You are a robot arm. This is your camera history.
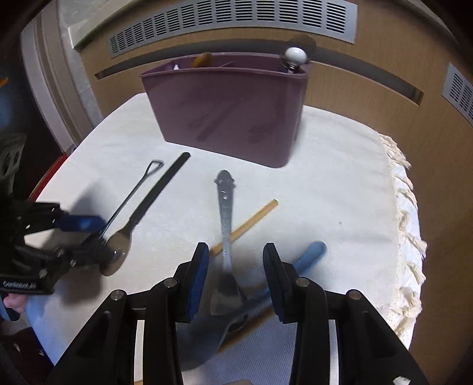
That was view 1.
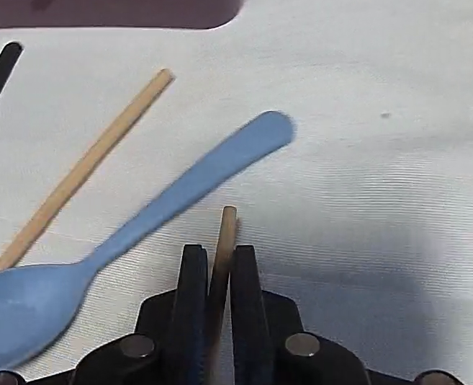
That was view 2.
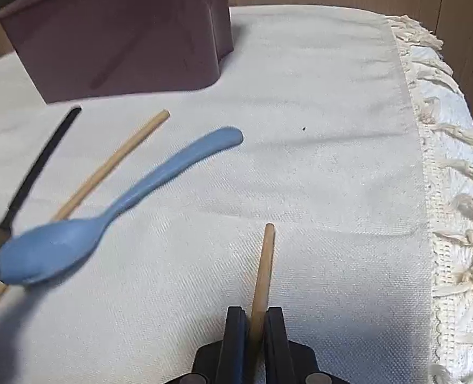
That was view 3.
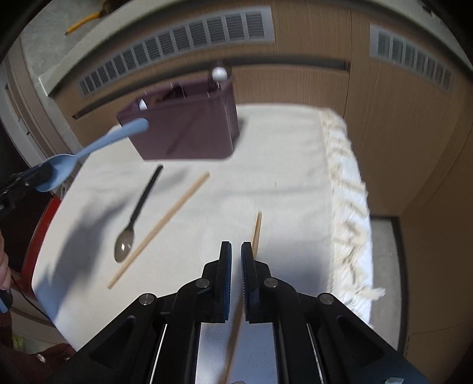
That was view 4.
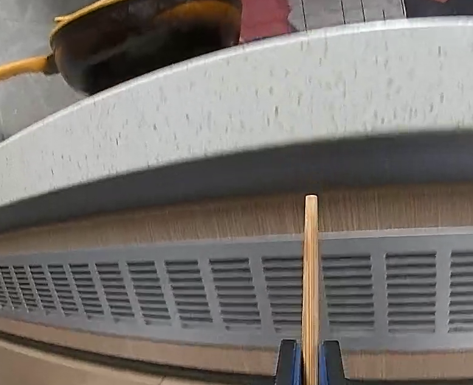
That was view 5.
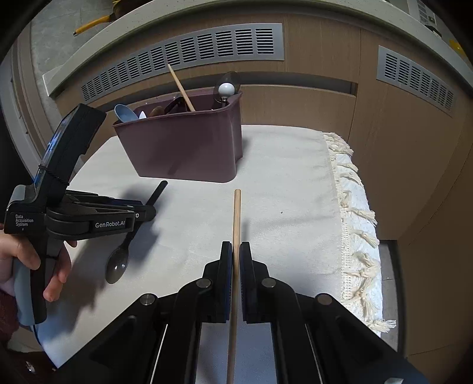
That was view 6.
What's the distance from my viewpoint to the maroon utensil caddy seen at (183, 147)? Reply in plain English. 21.8 cm or so.
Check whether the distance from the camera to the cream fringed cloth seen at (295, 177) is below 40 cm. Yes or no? Yes
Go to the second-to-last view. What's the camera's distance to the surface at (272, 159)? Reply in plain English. Around 21.4 cm.
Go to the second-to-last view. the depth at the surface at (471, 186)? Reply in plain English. Estimated at 16.9 cm.
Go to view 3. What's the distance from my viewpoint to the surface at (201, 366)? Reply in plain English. About 8.4 cm from the camera.
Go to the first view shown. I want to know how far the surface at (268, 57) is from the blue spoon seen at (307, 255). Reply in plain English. About 20.7 cm apart.
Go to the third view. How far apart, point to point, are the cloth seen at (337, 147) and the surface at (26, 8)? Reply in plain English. Around 25.0 cm.
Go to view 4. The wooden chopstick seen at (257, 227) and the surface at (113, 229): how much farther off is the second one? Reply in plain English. I'd say 3.2 cm.
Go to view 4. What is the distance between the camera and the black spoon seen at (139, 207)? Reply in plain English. 23.8 cm.
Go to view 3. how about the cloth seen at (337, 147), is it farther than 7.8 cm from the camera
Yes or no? Yes
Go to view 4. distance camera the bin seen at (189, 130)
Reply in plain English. Close to 22.8 cm.
